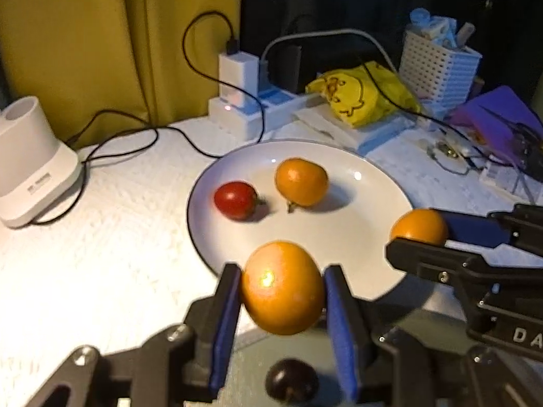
what is distance between the white plate at (x=347, y=228) and the red tomato at (x=235, y=198)
Measure in cm. Roughly is fine.
About 9 centimetres.
Find the true width of the red tomato at (x=235, y=198). Measure in cm. Roughly is fine.
About 3 centimetres.
Which is nearer in depth, the orange at (x=283, y=291) or the white plate at (x=347, y=228)?
The orange.
